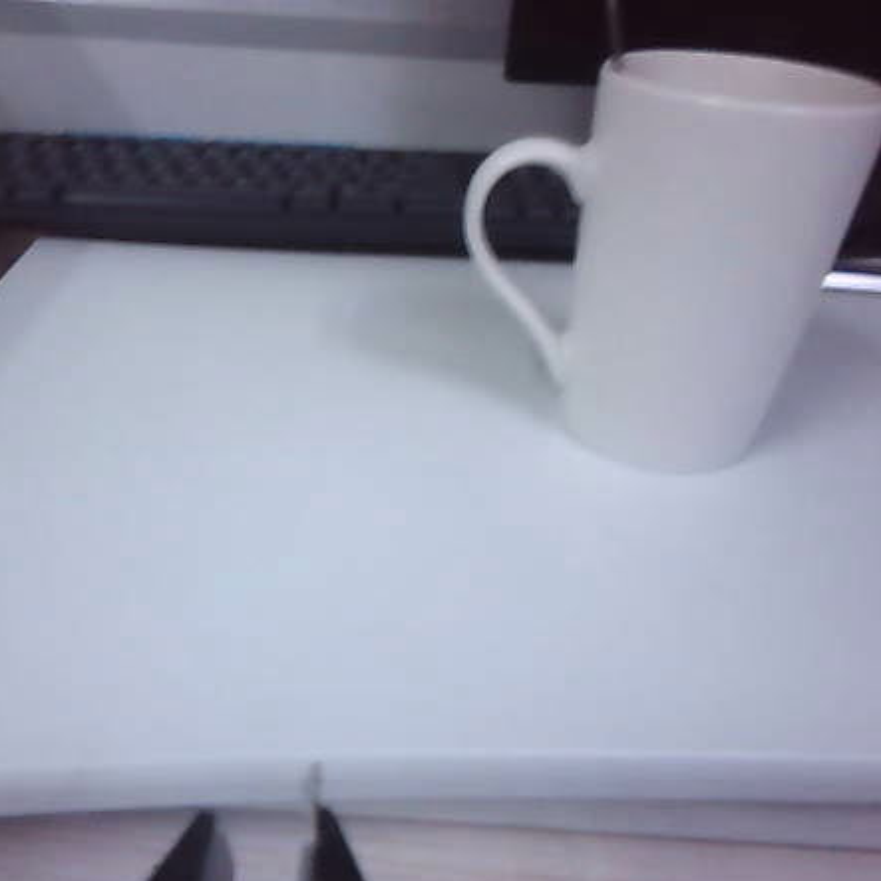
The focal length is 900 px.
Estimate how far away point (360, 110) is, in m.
0.562
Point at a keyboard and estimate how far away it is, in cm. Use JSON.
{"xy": [100, 187], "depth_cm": 46.7}
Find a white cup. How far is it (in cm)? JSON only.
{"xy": [720, 174], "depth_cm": 25.2}
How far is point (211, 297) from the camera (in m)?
0.419
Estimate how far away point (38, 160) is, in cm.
50.5
